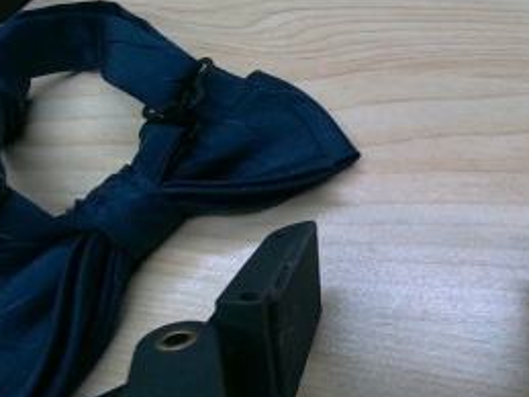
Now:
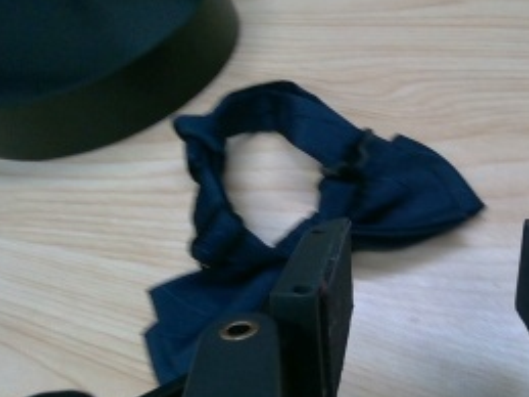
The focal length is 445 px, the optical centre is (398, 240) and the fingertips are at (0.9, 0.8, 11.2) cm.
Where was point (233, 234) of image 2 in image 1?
out of view
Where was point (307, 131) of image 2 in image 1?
[124, 62]
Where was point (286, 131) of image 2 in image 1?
[102, 65]
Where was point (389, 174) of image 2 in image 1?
[234, 117]
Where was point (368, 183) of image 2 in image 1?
[204, 126]
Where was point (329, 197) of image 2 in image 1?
[149, 145]
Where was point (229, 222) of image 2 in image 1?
out of view
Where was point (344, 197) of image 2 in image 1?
[167, 144]
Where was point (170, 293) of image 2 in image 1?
out of view
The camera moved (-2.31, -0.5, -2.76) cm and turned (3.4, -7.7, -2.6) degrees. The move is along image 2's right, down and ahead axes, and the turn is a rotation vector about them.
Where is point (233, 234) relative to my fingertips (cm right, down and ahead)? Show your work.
In image 1: out of view, so can't triangulate
Depth ≈ 13.0 cm
Right of the camera = (x − centre x) × depth / focal length = (233 − 398) × 13.0 / 445 = -4.8 cm
Down from the camera = (y − centre y) × depth / focal length = (234 − 240) × 13.0 / 445 = -0.2 cm
From the fingertips = (right, down, depth) − fingertips = (-4.8, -0.2, 13.0) − (0.9, 0.8, 11.2) = (-5.7, -1.0, 1.8) cm
Would the fingertips close on that exact spot? no
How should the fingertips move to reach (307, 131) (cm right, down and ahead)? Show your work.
In image 1: (124, 62)
Lens distortion: small
Corrected for the turn = (124, 62) rotated by (-3.4, 7.7, 2.6) degrees = (212, 93)
Disparity in x = 212 − 307 = -95 px
Pixels from centre = 212 − 398 = -186 px
Depth = (focal length × move right − pixels from centre × move ahead) / disparity = (445 × (-2.31) − (-186) × (-2.76)) / (-95) = (-1027.95 − 513.36) / (-95) = -1541.31 / (-95) = 16.2 cm
Right of the camera = (x − centre x) × depth / focal length = (307 − 398) × 16.2 / 445 = -3.3 cm
Down from the camera = (y − centre y) × depth / focal length = (131 − 240) × 16.2 / 445 = -4.0 cm
From the fingertips = (right, down, depth) − fingertips = (-3.3, -4.0, 16.2) − (0.9, 0.8, 11.2) = (-4.2, -4.8, 5.0) cm
Would the fingertips close on that exact spot? no
